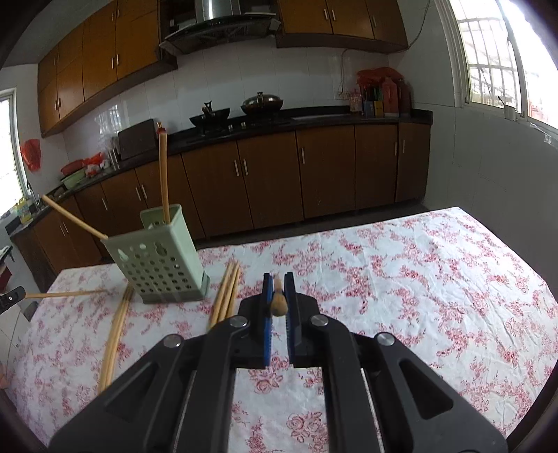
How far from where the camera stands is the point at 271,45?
4.388 ft

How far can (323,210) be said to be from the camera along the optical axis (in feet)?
5.116

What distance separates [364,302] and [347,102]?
1.931 meters

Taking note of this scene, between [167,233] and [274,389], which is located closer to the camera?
[274,389]

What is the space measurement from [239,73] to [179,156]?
922mm

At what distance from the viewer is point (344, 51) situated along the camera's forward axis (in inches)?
54.82

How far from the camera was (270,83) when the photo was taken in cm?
152.1

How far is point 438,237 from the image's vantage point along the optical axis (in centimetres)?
35.5

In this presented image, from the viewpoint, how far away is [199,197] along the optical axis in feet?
4.537

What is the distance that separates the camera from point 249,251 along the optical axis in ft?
1.327

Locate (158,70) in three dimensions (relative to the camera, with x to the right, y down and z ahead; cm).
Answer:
(-97.0, -126.9, 117.8)

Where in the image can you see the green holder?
(159, 260)

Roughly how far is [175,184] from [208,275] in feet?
3.844

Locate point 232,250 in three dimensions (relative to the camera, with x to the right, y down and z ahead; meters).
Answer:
(-0.089, 0.044, 0.412)

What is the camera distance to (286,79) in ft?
4.970

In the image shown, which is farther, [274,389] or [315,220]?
[315,220]

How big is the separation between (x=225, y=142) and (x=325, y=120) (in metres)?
0.658

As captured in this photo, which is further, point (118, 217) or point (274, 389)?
point (118, 217)
